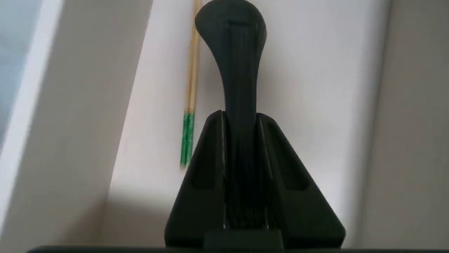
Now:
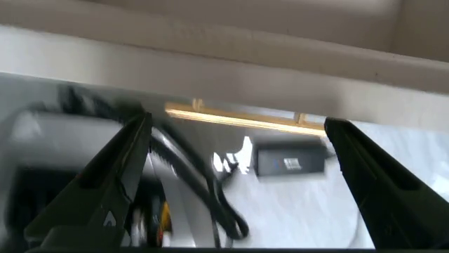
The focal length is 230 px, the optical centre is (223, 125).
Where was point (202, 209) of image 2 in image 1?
out of view
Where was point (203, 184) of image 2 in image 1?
out of view
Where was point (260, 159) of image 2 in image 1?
out of view
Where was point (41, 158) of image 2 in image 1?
out of view
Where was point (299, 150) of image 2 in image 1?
out of view
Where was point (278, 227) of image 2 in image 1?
out of view
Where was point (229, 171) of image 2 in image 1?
out of view
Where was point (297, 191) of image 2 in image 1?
out of view
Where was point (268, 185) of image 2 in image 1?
out of view
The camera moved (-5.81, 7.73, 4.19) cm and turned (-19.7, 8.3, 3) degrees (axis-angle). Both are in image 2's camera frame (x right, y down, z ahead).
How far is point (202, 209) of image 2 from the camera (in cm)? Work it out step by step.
Same point in image 1: out of view, so can't triangulate
Depth ~ 48.7 cm
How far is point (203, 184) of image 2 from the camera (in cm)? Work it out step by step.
Same point in image 1: out of view, so can't triangulate
Depth ~ 46.5 cm
